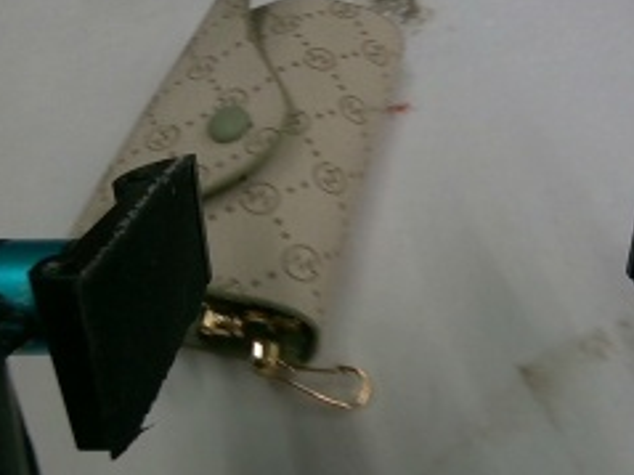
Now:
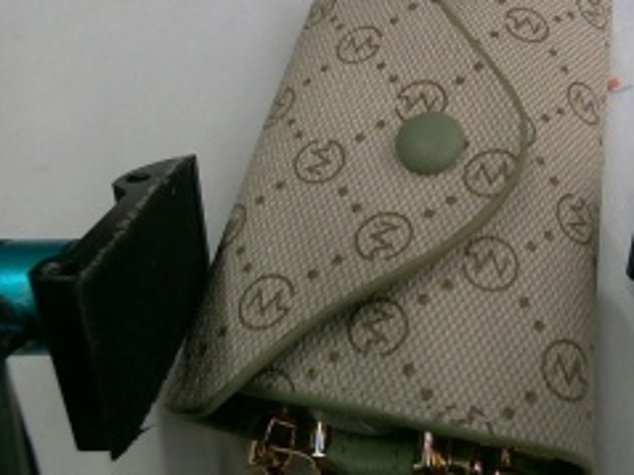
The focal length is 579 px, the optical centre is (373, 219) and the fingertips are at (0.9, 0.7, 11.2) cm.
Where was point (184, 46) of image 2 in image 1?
[104, 77]
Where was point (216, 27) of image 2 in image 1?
[129, 64]
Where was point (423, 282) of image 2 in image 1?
[213, 207]
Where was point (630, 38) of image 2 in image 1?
[424, 76]
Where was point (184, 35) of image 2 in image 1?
[105, 70]
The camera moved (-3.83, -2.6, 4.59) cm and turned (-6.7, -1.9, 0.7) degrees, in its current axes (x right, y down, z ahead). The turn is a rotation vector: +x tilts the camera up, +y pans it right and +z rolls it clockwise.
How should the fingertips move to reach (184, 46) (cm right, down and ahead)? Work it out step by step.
Match in image 1: (104, 77)
Lens distortion: small
Corrected for the turn = (104, 77) rotated by (6.7, 1.9, -0.7) degrees = (116, 9)
Parallax in x = 116 - 184 = -68 px
Pixels from centre = 116 - 373 = -257 px
Depth = (focal length * move right - pixels from centre * move ahead) / parallax = (579 * (-3.83) - (-257) * 4.59) / (-68) = (-2217.57 - (-1179.63)) / (-68) = -1037.94 / (-68) = 15.3 cm
Right of the camera = (x - centre x) * depth / focal length = (184 - 373) * 15.3 / 579 = -5.0 cm
Down from the camera = (y - centre y) * depth / focal length = (46 - 219) * 15.3 / 579 = -4.6 cm
Offset = (right, down, depth) - fingertips = (-5.0, -4.6, 15.3) - (0.9, 0.7, 11.2) = (-5.9, -5.3, 4.1) cm
If I closed now, would that point be between the fingertips? no
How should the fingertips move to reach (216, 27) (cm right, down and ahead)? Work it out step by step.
Match in image 1: (129, 64)
Lens distortion: small
Corrected for the turn = (129, 64) rotated by (6.7, 1.9, -0.7) degrees = (140, -6)
Parallax in x = 140 - 216 = -76 px
Pixels from centre = 140 - 373 = -233 px
Depth = (focal length * move right - pixels from centre * move ahead) / parallax = (579 * (-3.83) - (-233) * 4.59) / (-76) = (-2217.57 - (-1069.47)) / (-76) = -1148.1 / (-76) = 15.1 cm
Right of the camera = (x - centre x) * depth / focal length = (216 - 373) * 15.1 / 579 = -4.1 cm
Down from the camera = (y - centre y) * depth / focal length = (27 - 219) * 15.1 / 579 = -5.0 cm
Offset = (right, down, depth) - fingertips = (-4.1, -5.0, 15.1) - (0.9, 0.7, 11.2) = (-5.0, -5.7, 3.9) cm
If I closed now, would that point be between the fingertips? no
